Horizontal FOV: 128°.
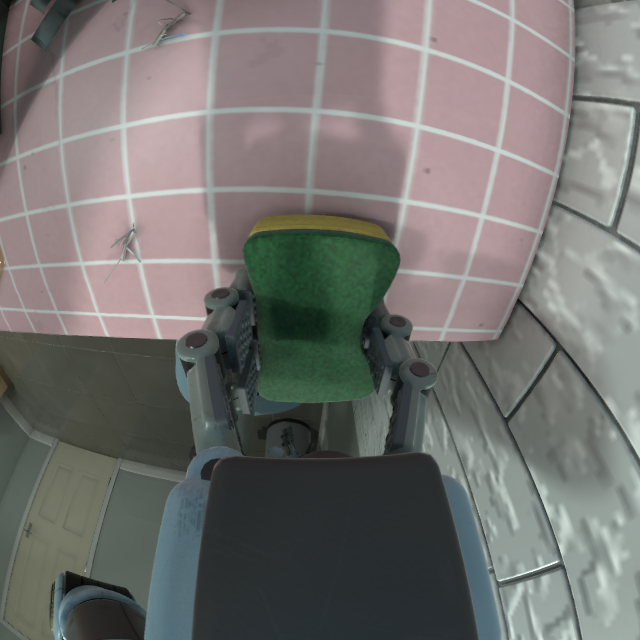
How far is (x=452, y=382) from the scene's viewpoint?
26.6 centimetres

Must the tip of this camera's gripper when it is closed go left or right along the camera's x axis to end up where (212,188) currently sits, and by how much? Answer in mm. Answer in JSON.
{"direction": "left", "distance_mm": 50}

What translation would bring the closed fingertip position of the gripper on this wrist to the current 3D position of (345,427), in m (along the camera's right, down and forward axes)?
(0.085, 0.341, 0.712)

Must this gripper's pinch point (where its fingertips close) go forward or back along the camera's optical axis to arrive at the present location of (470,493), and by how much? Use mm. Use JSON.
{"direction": "forward", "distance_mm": 57}

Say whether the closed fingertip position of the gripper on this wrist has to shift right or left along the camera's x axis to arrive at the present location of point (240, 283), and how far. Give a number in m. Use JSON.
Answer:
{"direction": "left", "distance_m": 0.030}

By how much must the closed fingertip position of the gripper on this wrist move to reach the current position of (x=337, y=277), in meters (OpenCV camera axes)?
(0.012, -0.013, -0.032)

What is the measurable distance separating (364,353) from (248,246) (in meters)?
0.075

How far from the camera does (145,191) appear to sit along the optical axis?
12.4 cm

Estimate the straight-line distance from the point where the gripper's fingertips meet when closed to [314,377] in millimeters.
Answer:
34

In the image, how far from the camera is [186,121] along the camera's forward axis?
0.106 metres

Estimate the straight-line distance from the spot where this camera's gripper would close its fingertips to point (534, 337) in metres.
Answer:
0.152

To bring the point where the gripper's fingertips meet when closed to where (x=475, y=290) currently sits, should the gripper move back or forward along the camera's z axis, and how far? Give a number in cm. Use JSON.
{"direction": "forward", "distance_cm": 2.4}

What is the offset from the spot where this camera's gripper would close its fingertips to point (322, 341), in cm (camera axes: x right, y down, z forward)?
(0.6, 1.4, -1.3)

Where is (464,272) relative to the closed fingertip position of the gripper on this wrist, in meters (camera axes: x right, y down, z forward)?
(0.094, -0.026, 0.016)

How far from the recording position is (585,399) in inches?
4.23

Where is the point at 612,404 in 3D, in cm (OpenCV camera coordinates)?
(15.0, 4.3, 8.8)

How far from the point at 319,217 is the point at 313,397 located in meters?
0.095

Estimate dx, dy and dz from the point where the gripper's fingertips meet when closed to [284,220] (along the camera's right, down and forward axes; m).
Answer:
(-0.011, -0.039, -0.027)

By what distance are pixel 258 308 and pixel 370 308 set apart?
0.159 feet

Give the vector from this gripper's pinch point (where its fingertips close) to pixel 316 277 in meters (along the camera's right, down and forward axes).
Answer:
(0.003, -0.013, -0.032)
